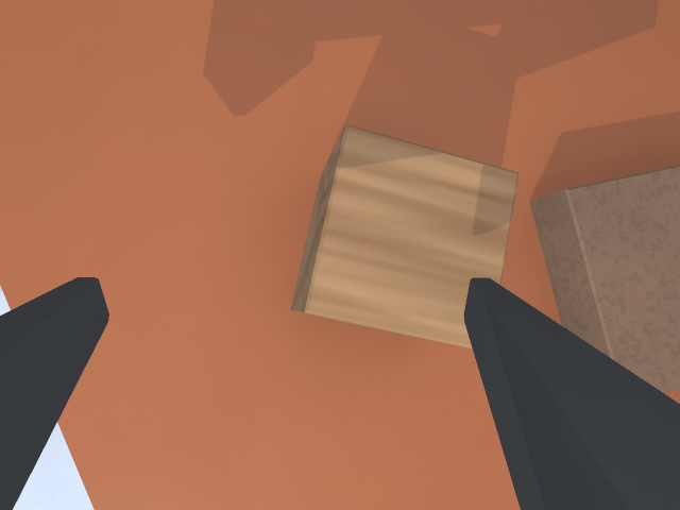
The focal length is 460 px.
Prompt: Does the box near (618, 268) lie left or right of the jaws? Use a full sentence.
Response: Compared with the jaws, the box near (618, 268) is off to the right.

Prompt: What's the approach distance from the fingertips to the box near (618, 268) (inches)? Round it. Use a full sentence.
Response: Only counting the approach direction, the box near (618, 268) is forward of the fingertip plane by 2 in.

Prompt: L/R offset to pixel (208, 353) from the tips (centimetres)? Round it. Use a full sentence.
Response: The lateral shift required before the jaws line up with pixel (208, 353) is 3 cm left.

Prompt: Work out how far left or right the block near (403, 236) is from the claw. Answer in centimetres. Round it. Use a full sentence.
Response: Taken left-right from the claw, the block near (403, 236) is located 3 cm right.

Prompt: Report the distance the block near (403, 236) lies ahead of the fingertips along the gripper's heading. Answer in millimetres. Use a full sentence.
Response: Along where the gripper points, the separation between its tips and the block near (403, 236) is 24 mm.

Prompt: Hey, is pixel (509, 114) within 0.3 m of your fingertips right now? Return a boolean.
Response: true

